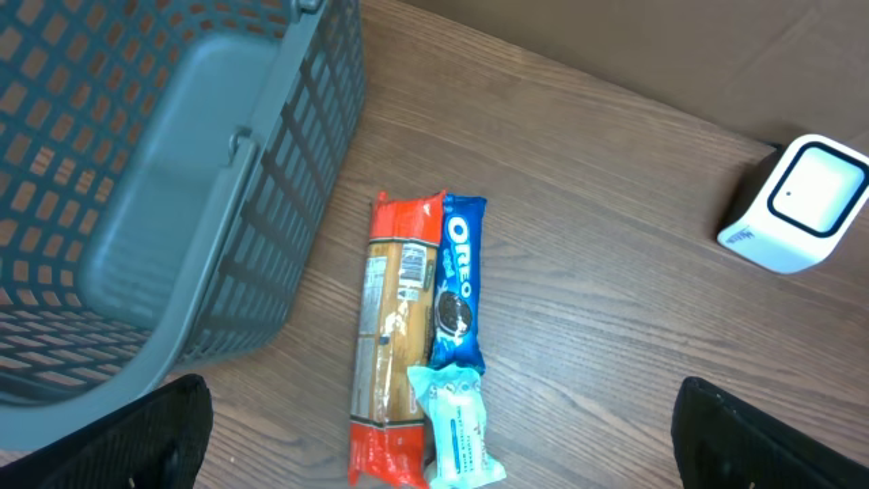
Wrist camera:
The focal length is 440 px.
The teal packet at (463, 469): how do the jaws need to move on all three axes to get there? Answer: Move the gripper 0.026 metres to the right, 0.296 metres down and 0.206 metres forward.
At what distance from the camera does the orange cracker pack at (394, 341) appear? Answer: 0.431 metres.
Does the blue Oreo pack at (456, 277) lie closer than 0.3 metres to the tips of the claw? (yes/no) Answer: No.
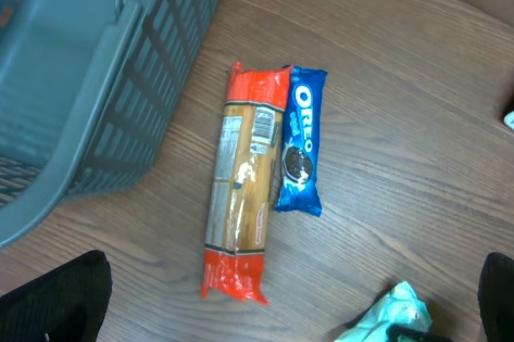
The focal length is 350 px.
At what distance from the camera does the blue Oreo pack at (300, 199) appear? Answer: 0.441 metres.
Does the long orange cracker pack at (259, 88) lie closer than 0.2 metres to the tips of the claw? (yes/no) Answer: No.
